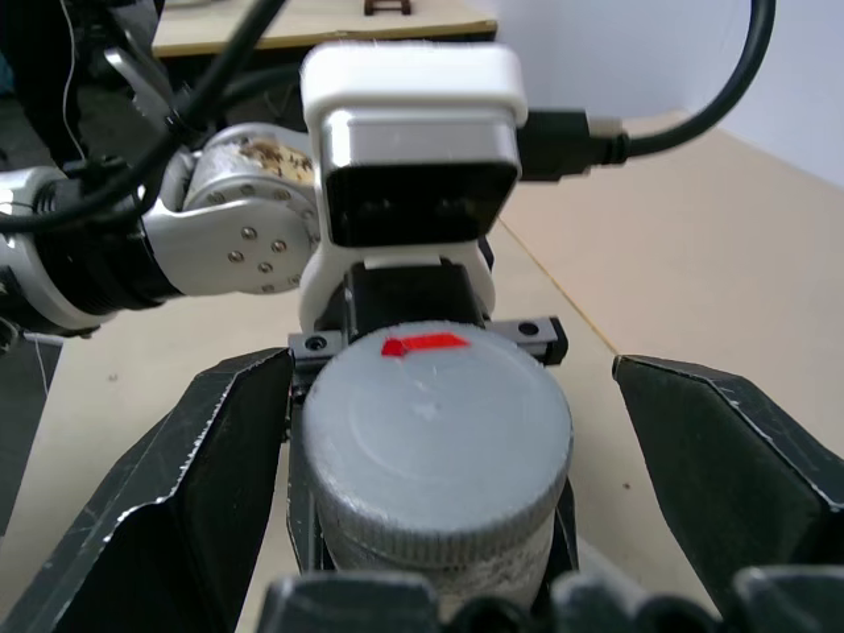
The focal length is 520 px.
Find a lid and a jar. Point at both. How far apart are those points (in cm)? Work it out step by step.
Lid: at (435, 427), depth ≈ 8.7 cm
Jar: at (442, 561), depth ≈ 7.5 cm
Offset in the image plane ≈ 1.7 cm
Depth offset = 8.7 − 7.5 = 1.2 cm
Total distance = √(offset in the image plane² + depth offset²) = √(1.7² + 1.2²) = 2.1 cm
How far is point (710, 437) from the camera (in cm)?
7.5
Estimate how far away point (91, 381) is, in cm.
36.7
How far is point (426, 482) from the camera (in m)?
0.078
